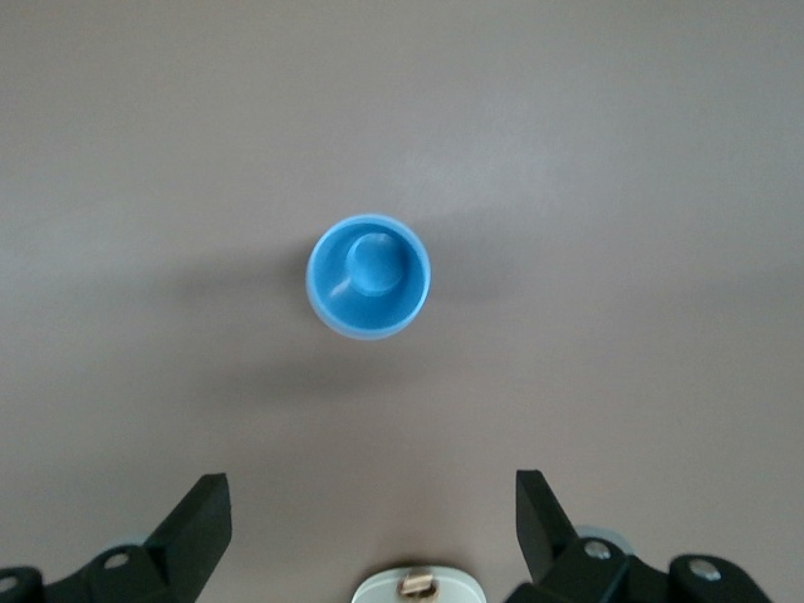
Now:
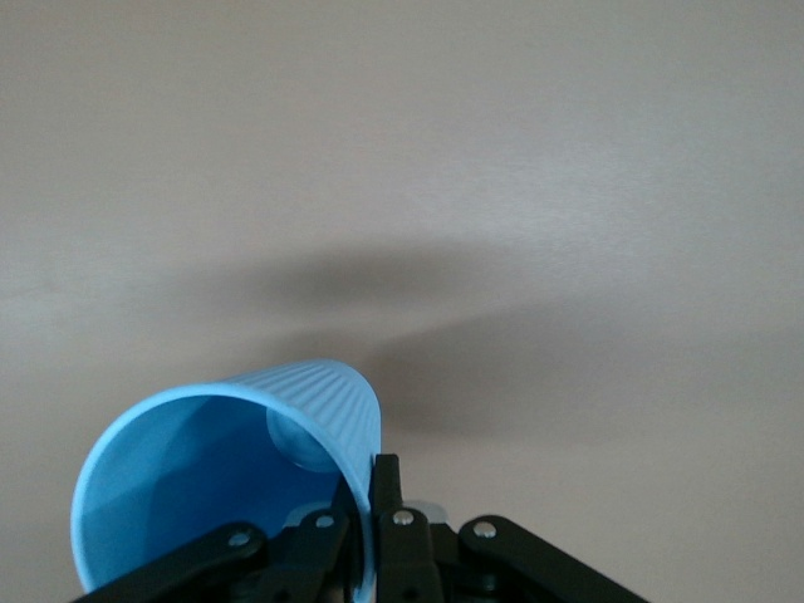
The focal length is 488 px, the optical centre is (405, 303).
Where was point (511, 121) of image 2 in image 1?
[468, 75]
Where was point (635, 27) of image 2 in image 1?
[540, 19]
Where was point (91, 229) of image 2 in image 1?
[188, 139]
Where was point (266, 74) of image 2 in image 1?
[312, 38]
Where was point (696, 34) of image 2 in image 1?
[575, 26]
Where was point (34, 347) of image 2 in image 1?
[146, 222]
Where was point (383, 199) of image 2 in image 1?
[388, 122]
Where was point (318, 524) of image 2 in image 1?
on the gripper
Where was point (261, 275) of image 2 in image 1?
[308, 171]
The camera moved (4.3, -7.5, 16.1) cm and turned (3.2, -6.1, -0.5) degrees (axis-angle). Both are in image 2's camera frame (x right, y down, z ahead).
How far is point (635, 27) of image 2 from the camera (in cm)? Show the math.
In image 1: (540, 19)
Lens distortion: small
With the camera's turn undone = (540, 19) rotated by (-3.2, 6.1, 0.5) degrees = (595, 46)
Disparity in x = 595 − 635 = -40 px
Pixels from centre = 595 − 405 = 190 px
Depth = (focal length × move right − pixels from centre × move ahead) ÷ disparity = (488 × 4.3 − 190 × 16.1) ÷ (-40) = (2098.4 − 3059) ÷ (-40) = -960.6 ÷ (-40) = 24.0 cm
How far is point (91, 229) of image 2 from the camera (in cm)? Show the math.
In image 1: (188, 139)
Lens distortion: small
With the camera's turn undone = (188, 139) rotated by (-3.2, 6.1, 0.5) degrees = (252, 173)
Disparity in x = 252 − 91 = 161 px
Pixels from centre = 252 − 405 = -153 px
Depth = (focal length × move right − pixels from centre × move ahead) ÷ disparity = (488 × 4.3 − (-153) × 16.1) ÷ 161 = (2098.4 − (-2463.3)) ÷ 161 = 4561.7 ÷ 161 = 28.3 cm
